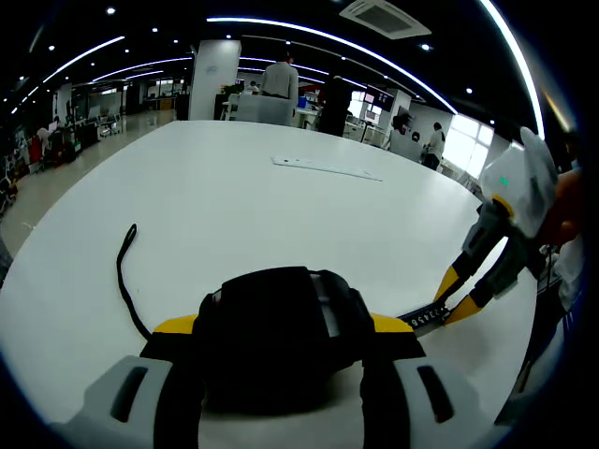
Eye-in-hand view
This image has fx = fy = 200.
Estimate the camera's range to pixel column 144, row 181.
0.257 metres
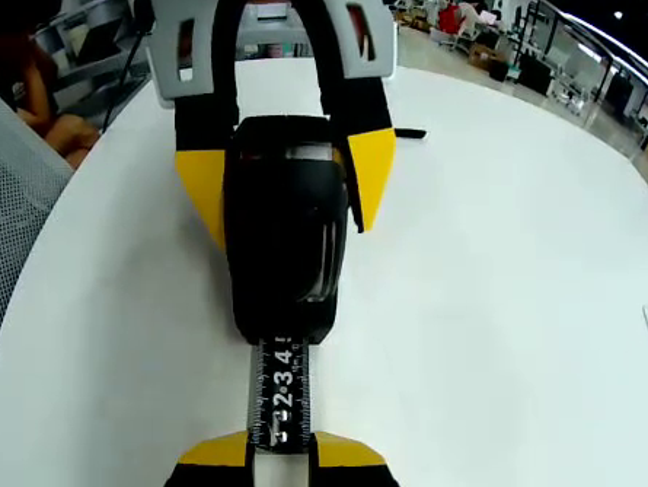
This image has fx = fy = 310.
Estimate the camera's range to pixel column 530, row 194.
0.252 metres
